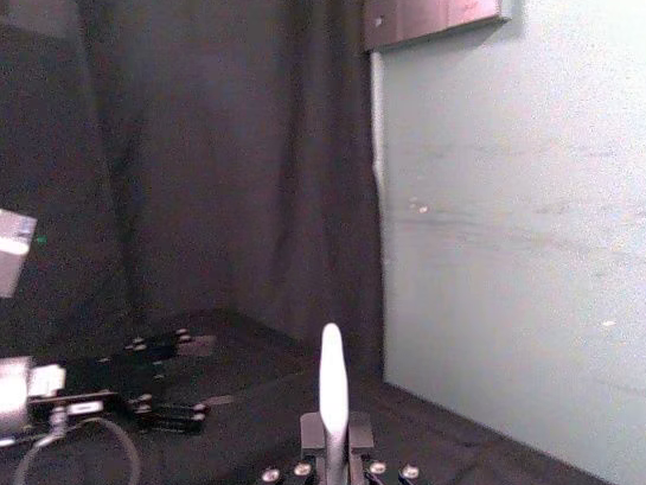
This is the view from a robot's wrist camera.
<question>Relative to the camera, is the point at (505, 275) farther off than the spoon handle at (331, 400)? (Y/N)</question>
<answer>Y</answer>
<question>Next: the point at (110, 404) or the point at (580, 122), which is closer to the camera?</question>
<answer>point at (110, 404)</answer>
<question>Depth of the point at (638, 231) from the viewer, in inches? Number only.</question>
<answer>25.2</answer>
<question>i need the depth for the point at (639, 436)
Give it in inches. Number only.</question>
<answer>26.6</answer>
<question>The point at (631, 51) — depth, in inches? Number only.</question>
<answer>24.2</answer>
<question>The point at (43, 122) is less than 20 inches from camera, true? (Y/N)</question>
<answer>N</answer>
